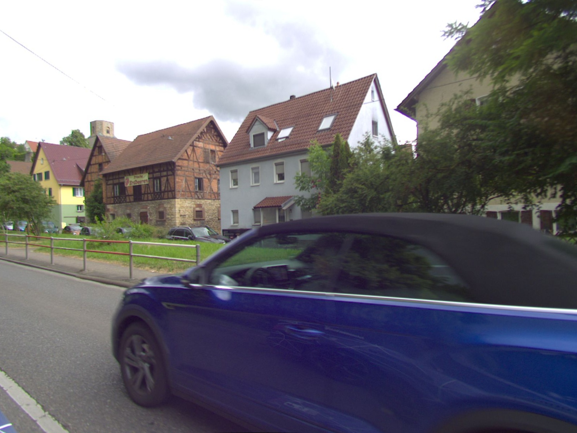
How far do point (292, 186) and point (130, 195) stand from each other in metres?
20.3

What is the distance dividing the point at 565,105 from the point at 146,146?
37725mm

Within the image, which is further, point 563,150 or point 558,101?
point 558,101

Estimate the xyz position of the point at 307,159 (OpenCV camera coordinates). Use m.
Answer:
(1.10, -3.40, 22.35)

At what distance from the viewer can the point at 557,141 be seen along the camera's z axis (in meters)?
5.50

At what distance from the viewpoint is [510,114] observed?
6527 millimetres

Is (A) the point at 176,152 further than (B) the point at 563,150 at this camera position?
Yes

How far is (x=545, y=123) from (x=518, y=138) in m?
0.48

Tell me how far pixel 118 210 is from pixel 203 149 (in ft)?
37.4

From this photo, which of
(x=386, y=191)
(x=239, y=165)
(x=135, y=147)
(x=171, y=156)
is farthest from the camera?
(x=135, y=147)

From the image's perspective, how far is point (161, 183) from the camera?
32.5 meters

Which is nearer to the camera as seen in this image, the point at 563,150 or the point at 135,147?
the point at 563,150

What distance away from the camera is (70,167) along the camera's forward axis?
189 feet

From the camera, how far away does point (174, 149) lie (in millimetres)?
32729

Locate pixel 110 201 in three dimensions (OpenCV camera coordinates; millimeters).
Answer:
(-19058, -1627, 37188)

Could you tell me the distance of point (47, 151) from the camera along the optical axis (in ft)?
185

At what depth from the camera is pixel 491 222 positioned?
65.9 inches

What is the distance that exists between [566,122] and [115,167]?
38.7 m

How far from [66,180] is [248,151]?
43.7 m

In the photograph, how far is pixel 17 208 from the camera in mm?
20626

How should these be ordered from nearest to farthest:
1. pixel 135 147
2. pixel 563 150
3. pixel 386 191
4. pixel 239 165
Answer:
pixel 563 150, pixel 386 191, pixel 239 165, pixel 135 147

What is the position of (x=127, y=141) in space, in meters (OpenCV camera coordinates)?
(-21.08, -9.46, 45.44)

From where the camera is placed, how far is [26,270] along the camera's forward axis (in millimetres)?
11248
